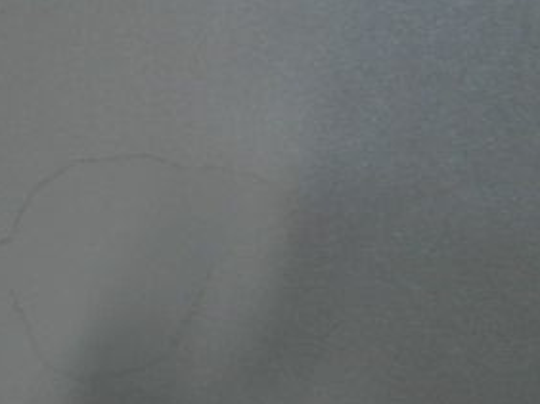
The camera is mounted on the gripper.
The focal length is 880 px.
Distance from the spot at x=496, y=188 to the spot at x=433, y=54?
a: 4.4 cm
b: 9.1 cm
a
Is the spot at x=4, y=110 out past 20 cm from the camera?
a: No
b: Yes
b
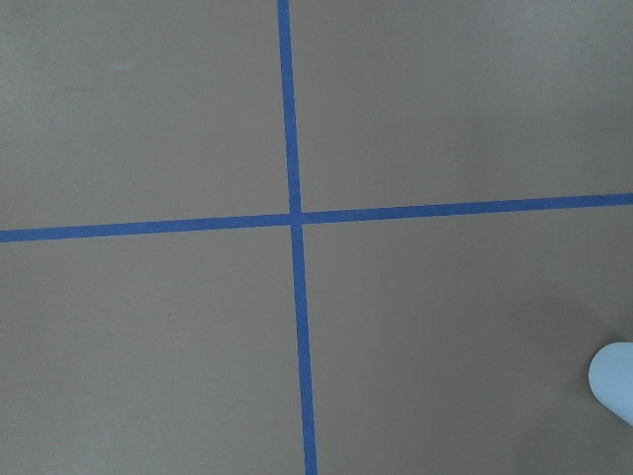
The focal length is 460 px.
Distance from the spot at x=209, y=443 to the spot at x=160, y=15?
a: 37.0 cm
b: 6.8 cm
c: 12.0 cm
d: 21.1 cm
a
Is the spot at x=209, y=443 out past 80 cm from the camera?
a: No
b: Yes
a
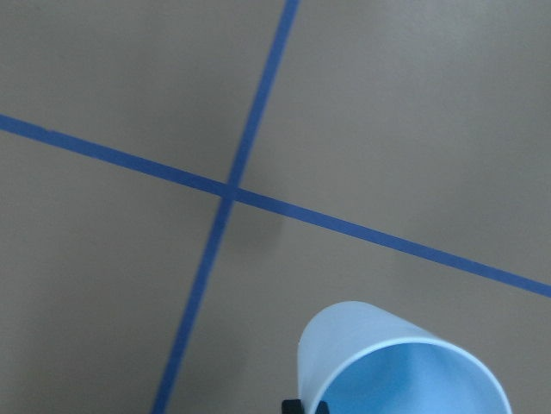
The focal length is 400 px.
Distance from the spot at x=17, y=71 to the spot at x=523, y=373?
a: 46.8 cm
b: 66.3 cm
a
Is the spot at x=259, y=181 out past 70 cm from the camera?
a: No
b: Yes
a
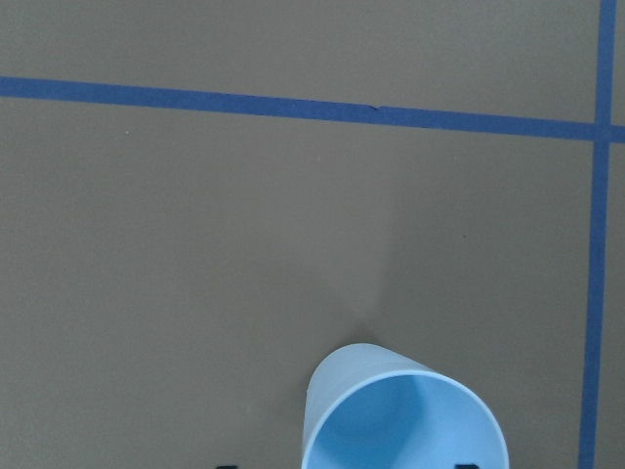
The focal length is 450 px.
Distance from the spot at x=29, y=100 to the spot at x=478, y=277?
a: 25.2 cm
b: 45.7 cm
a
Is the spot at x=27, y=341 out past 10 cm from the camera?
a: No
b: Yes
b
